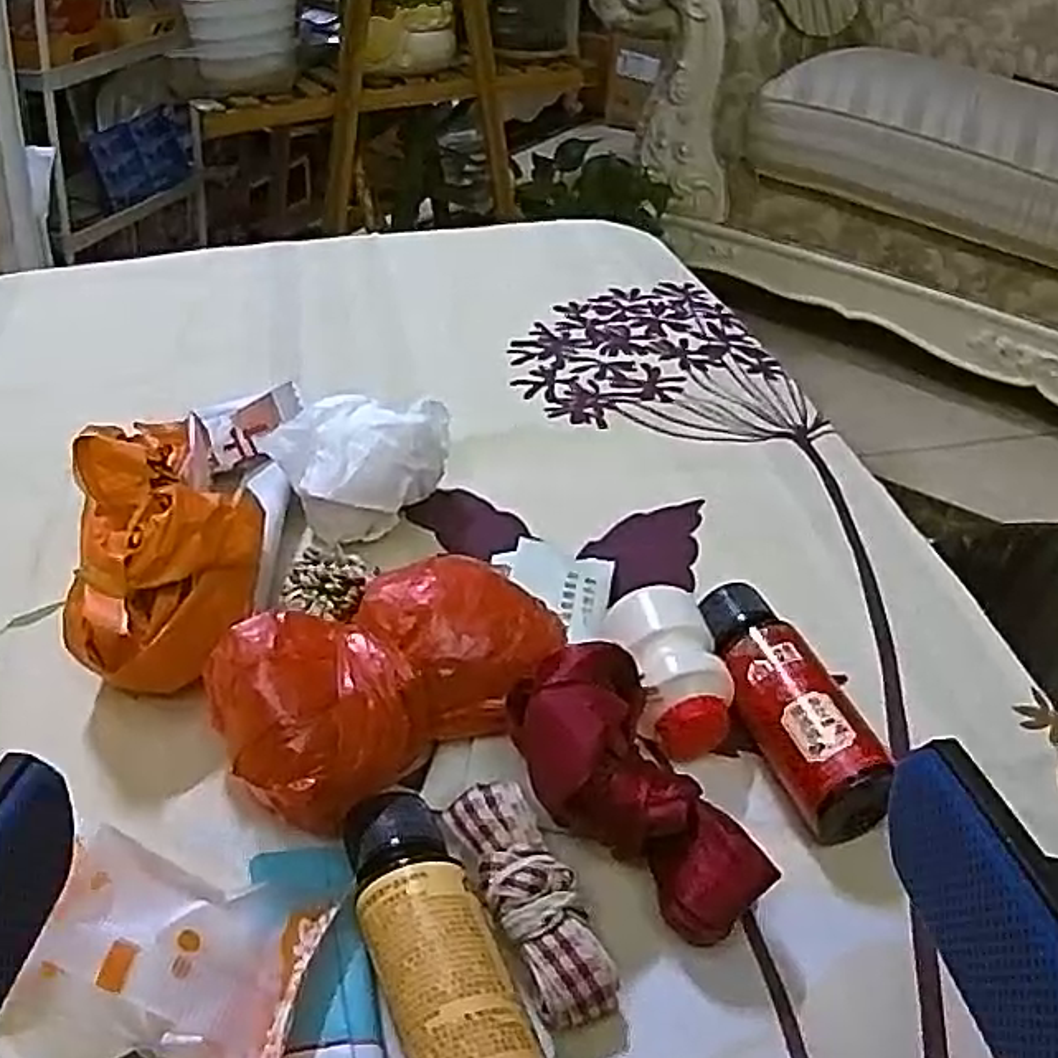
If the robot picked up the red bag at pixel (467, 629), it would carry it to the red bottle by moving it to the right in the frame.
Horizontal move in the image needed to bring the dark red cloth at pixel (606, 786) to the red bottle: right.
